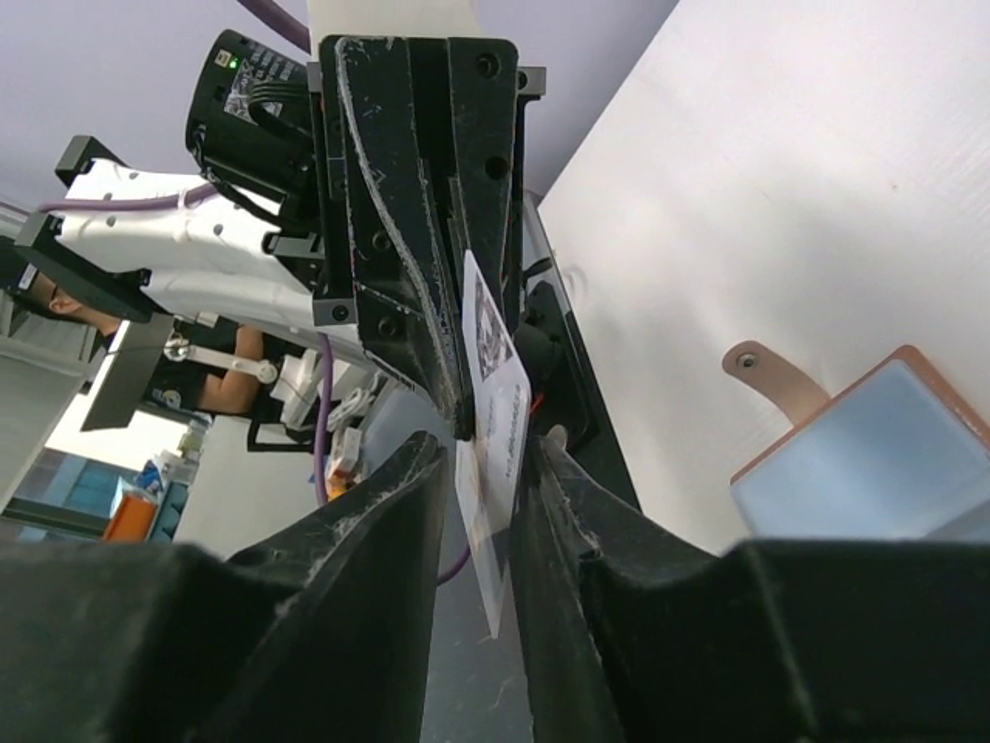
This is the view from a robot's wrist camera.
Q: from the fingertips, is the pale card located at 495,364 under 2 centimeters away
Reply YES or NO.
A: NO
